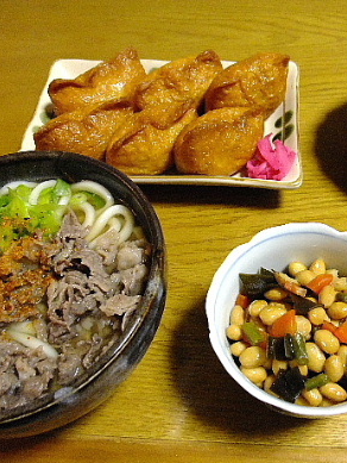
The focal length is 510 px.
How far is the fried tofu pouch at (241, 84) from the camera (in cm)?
42.4
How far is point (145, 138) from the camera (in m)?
0.388
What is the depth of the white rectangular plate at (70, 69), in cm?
42.3
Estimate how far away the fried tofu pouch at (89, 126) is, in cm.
39.2
